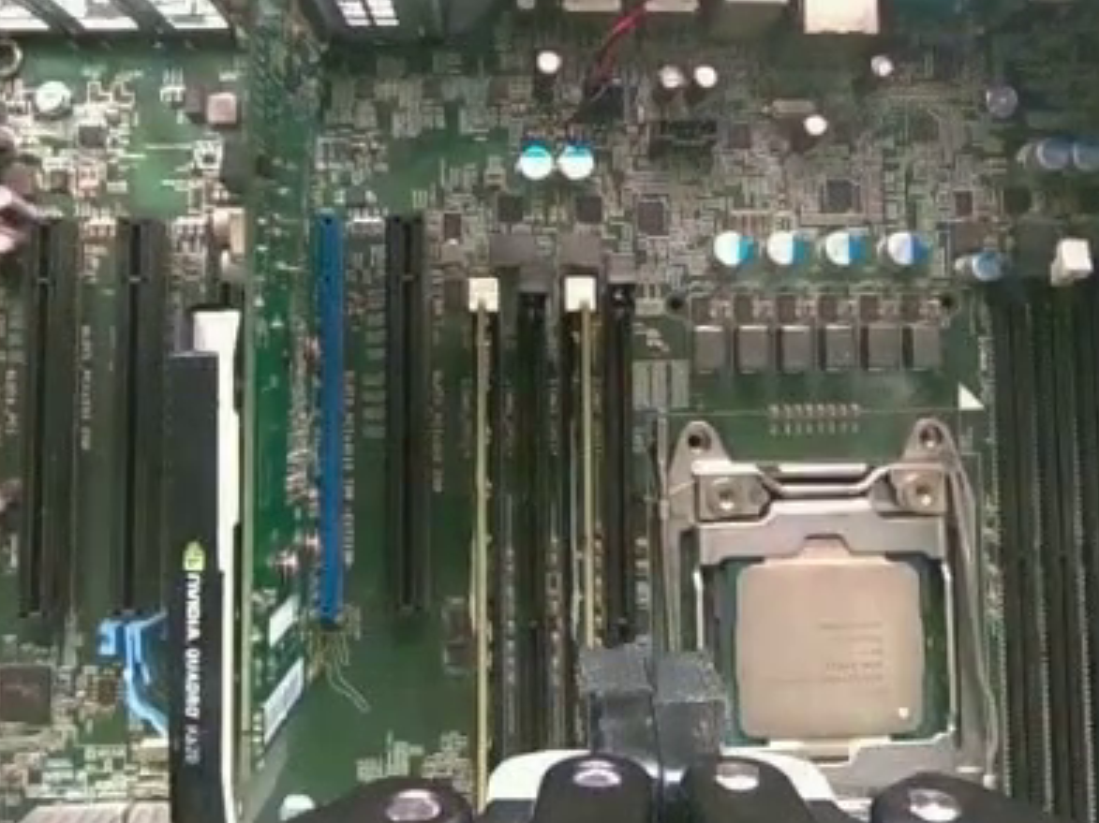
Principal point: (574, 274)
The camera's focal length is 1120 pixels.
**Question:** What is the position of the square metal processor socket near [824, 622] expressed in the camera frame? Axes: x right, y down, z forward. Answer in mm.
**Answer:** (57, 79, 254)

